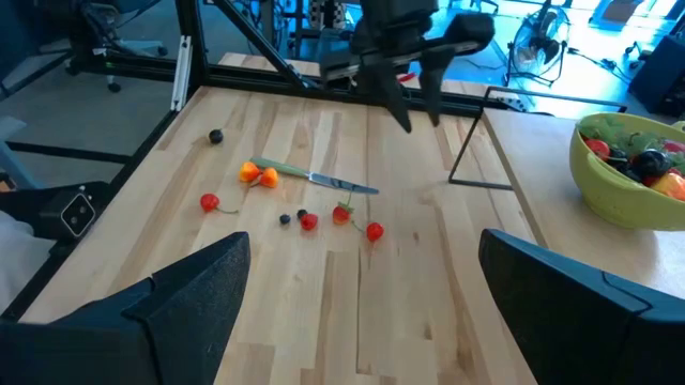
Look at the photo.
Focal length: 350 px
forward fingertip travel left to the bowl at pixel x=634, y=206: 181 mm
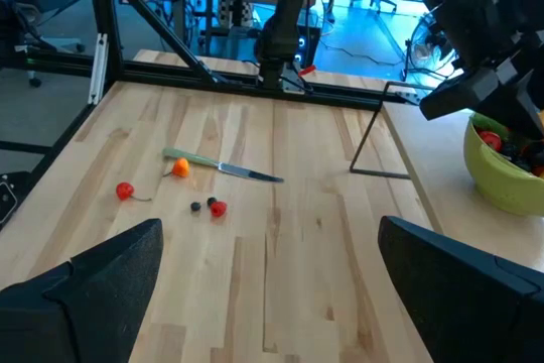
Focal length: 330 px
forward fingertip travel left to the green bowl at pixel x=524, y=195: 181 mm
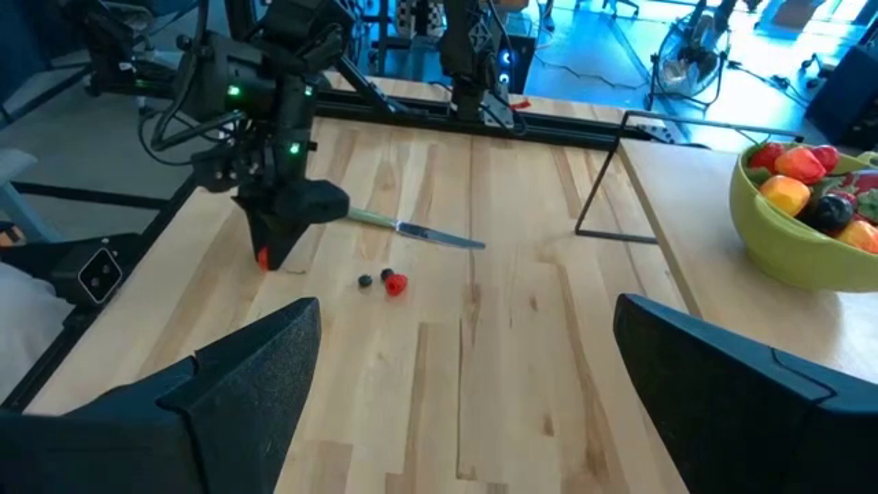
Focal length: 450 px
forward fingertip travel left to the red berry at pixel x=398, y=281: 353 mm
